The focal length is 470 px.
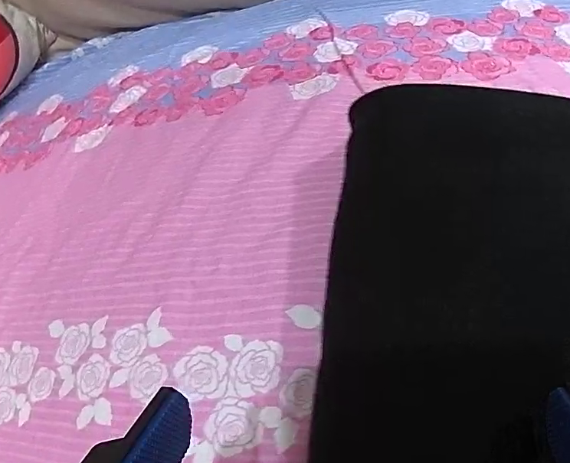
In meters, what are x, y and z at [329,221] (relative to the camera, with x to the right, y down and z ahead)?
(0.021, -0.005, 0.223)

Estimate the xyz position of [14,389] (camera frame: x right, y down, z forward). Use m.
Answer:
(-0.149, 0.080, 0.215)

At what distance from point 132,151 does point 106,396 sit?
0.625 ft

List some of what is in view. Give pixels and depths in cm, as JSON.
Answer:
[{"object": "pink rose bedspread", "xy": [99, 246], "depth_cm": 26.8}]

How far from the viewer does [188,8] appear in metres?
0.482

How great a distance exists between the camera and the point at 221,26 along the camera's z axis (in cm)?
45.1

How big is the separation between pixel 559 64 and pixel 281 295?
23.5cm

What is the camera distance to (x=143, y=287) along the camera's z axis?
23.2 centimetres

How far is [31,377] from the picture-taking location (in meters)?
0.217

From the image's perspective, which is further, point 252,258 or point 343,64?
point 343,64

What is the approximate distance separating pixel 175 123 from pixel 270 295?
187 mm

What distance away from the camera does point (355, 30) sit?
360 millimetres

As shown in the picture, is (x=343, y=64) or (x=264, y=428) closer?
(x=264, y=428)

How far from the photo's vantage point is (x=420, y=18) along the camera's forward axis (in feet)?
1.139

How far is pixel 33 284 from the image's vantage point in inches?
10.46

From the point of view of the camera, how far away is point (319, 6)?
0.410 m

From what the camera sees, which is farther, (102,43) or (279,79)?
(102,43)

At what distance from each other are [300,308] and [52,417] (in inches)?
5.20
